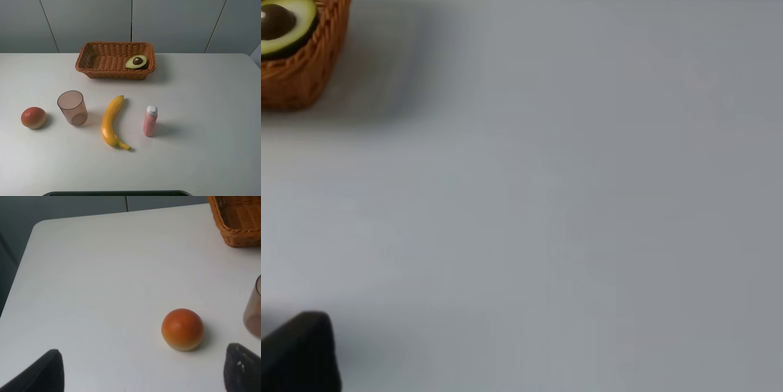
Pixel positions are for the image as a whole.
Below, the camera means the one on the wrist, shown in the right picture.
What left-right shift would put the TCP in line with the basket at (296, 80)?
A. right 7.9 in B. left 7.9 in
B
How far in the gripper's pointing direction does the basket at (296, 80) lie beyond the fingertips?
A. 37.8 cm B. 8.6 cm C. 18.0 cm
A
